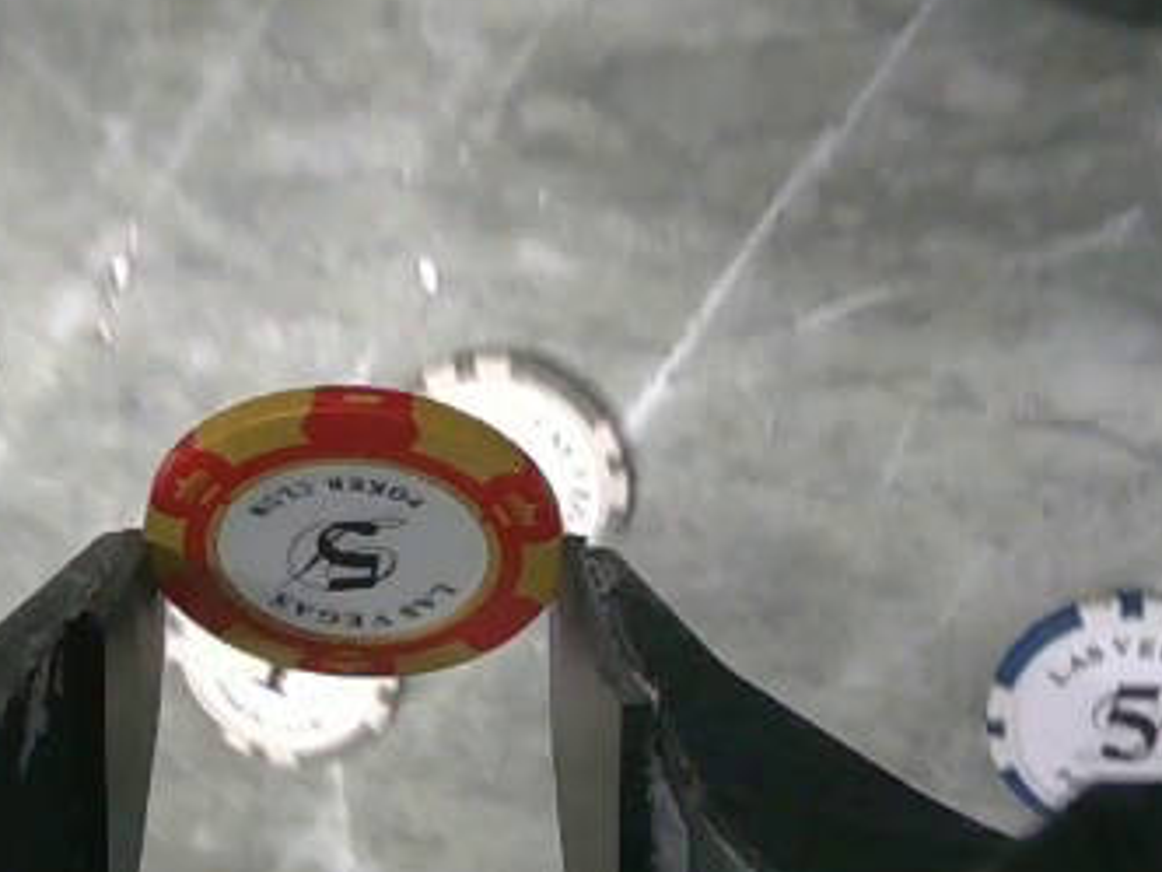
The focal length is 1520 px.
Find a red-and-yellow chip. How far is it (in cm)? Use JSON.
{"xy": [351, 523], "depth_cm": 14.1}
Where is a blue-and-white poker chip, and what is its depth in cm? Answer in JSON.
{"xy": [1135, 698], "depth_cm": 21.8}
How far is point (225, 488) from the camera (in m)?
0.138
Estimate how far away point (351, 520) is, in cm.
14.0
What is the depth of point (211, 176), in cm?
22.9
